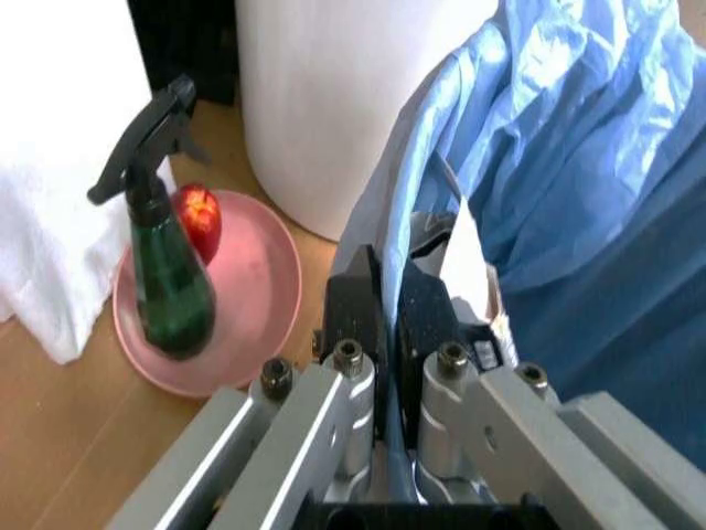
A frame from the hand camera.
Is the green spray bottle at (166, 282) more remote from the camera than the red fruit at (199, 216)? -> no
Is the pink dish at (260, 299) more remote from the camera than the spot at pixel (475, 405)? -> yes
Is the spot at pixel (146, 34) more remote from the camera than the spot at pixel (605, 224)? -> yes
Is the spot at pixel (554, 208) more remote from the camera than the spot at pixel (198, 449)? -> yes
